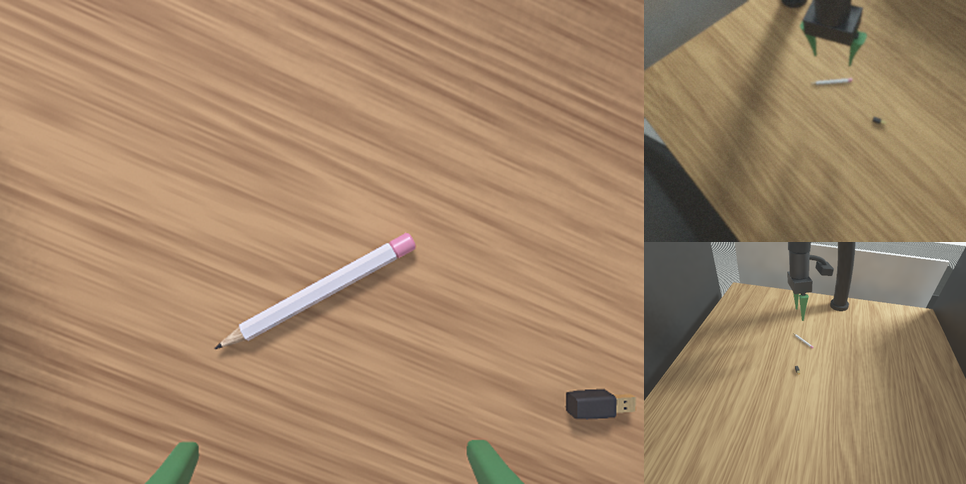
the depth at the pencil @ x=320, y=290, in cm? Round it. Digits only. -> 27
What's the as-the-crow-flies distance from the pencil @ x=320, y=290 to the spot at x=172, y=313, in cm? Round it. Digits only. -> 8
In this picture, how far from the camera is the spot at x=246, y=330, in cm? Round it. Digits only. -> 27
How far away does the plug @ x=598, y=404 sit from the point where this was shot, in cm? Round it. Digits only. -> 28
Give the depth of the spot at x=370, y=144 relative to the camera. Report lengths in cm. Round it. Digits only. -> 27
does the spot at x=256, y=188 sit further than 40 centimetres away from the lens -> Nope.
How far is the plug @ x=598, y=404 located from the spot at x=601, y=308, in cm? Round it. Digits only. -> 5
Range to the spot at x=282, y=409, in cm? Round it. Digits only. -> 28
